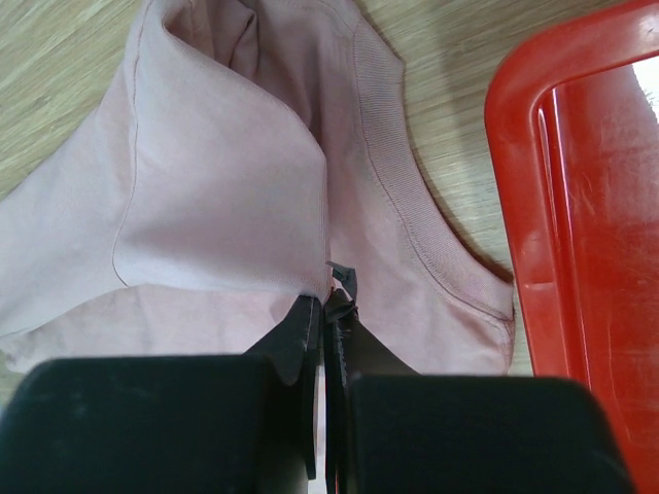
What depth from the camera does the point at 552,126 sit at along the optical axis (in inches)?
6.88

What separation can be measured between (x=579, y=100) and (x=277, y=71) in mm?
140

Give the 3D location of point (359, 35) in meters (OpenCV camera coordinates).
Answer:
(0.013, -0.098, 0.187)

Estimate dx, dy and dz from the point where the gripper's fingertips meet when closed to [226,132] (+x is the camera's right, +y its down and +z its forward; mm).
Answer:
(-47, -72, 41)

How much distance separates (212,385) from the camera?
33mm

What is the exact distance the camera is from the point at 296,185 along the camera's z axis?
0.182 meters

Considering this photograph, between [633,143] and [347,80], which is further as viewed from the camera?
[347,80]

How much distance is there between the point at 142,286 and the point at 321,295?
26.6 cm

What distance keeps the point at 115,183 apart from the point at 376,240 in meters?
0.179

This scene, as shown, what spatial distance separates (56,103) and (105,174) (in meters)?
0.062

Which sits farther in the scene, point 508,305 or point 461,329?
point 461,329

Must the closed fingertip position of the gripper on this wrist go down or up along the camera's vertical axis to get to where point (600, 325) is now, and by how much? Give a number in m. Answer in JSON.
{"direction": "down", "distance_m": 0.025}

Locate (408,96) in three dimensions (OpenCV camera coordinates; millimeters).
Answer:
(37, -72, 194)

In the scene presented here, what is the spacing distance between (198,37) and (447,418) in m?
0.210

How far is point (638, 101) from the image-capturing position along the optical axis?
6.29 inches

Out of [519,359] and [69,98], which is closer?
[519,359]

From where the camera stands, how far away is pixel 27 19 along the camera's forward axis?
24.9 centimetres

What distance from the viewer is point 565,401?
0.033 meters

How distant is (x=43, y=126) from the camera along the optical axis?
292mm

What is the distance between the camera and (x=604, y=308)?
0.209 metres

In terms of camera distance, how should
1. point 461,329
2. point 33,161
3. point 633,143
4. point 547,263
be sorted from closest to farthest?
point 547,263 < point 633,143 < point 461,329 < point 33,161

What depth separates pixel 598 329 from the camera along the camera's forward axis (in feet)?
0.709

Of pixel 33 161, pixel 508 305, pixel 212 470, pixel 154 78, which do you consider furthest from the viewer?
pixel 33 161

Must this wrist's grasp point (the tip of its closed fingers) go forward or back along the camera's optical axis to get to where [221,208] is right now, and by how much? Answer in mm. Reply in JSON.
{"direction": "forward", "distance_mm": 45}

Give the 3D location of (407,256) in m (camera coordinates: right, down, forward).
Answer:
(0.045, 0.006, 0.239)

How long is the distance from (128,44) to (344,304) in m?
0.175

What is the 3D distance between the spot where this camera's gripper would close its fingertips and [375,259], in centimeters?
10.4
